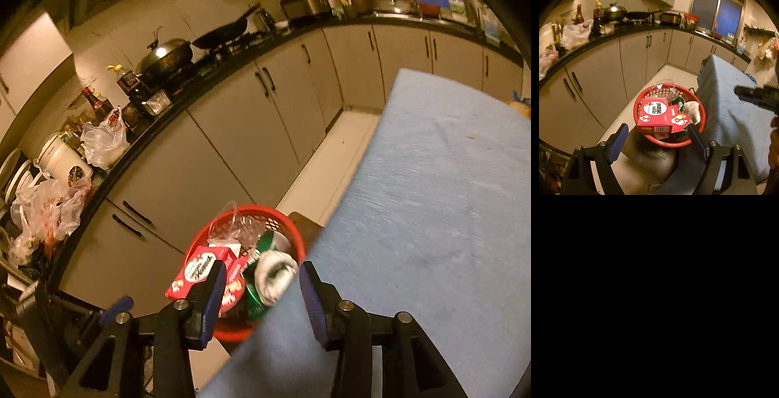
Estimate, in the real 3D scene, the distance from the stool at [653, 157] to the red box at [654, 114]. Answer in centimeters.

22.2 cm

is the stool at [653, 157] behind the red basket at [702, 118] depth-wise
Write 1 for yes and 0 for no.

1

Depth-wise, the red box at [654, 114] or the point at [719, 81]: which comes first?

the red box at [654, 114]

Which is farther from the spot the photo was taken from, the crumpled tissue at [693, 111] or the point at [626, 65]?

the point at [626, 65]

